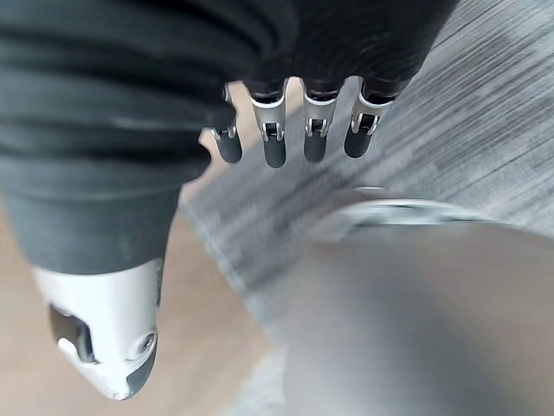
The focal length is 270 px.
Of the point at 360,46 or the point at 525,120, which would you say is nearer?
the point at 360,46

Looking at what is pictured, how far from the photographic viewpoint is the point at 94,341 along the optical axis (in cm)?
6.5

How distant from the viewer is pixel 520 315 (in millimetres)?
138

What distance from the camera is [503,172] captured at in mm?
518

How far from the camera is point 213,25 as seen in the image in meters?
0.039

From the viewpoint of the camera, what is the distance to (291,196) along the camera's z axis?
2.127 feet

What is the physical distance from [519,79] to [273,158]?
618 mm

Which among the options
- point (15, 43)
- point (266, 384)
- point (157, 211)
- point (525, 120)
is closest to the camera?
point (15, 43)

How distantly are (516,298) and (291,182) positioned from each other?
524 millimetres

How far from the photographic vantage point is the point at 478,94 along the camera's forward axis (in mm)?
528

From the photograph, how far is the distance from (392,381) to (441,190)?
0.526 metres

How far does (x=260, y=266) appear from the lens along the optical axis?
0.675 m

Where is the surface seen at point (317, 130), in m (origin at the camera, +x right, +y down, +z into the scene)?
(0.034, -0.056, 0.171)

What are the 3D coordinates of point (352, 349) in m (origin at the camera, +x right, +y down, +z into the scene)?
(0.052, 0.074, 0.157)

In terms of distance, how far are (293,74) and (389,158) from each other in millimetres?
573

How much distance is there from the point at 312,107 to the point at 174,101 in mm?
116

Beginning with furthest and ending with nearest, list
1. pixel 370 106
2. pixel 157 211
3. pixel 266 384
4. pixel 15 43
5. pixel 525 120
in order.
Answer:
pixel 266 384
pixel 525 120
pixel 370 106
pixel 157 211
pixel 15 43

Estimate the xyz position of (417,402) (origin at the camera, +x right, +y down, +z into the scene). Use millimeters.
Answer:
(71, 84, 126)

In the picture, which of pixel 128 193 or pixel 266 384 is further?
pixel 266 384

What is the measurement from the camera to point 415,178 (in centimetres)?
56.4

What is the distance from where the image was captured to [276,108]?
137 millimetres

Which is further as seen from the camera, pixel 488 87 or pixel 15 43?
pixel 488 87

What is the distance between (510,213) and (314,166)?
38.2 centimetres
